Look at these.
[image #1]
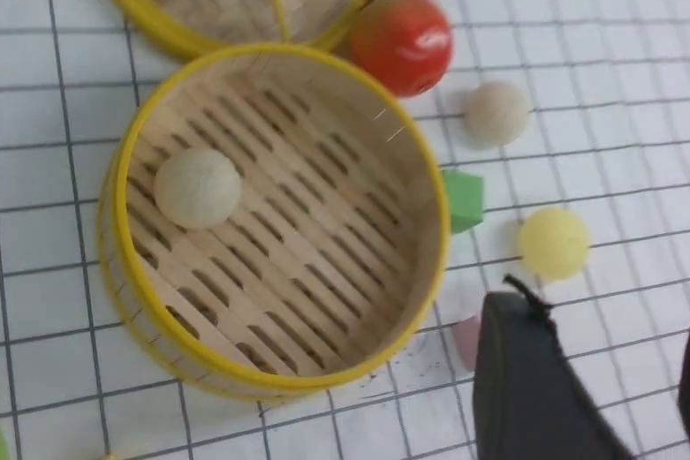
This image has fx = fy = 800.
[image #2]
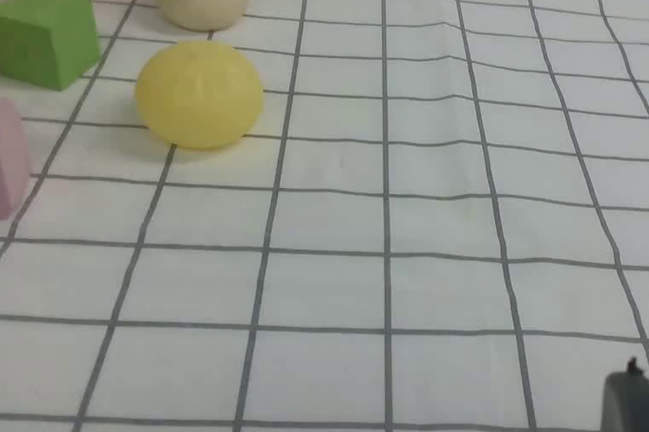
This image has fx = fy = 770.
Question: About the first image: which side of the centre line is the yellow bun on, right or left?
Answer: Right.

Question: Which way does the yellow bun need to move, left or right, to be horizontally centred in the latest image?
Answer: Right.

